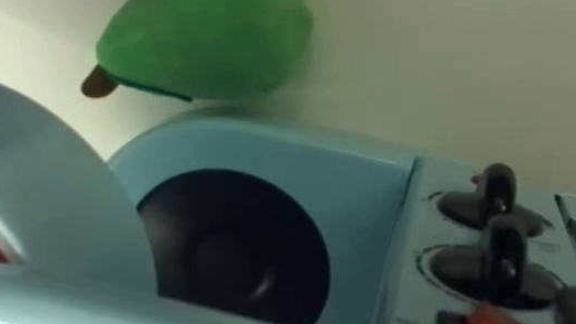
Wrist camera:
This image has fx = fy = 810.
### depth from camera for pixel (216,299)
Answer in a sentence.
It's about 34.4 centimetres away.

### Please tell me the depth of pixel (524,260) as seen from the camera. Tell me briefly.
Around 20.7 centimetres.

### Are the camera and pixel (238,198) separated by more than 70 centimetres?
No

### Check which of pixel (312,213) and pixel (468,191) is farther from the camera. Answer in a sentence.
Pixel (312,213) is farther.

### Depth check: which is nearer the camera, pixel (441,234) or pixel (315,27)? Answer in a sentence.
Pixel (441,234) is closer to the camera.

